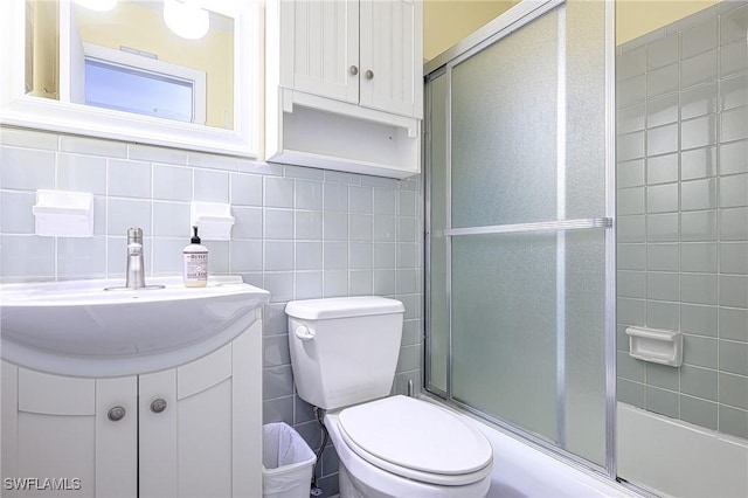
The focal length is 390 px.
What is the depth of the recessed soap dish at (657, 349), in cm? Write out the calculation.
Endpoints: (628, 343), (683, 350)
Physical size: about 22.6 cm
Size in the image = sqrt((683 - 628)^2 + (350 - 343)^2) = 55 px
Distance from the camera = focal length * physical size / size in the image = 390 * 22.6 / 55 = 160.3 cm
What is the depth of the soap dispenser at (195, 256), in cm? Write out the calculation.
Endpoints: (195, 225), (195, 287)
Physical size: about 17.9 cm
Size in the image = 287 - 225 = 62 px
Distance from the camera = focal length * physical size / size in the image = 390 * 17.9 / 62 = 112.6 cm
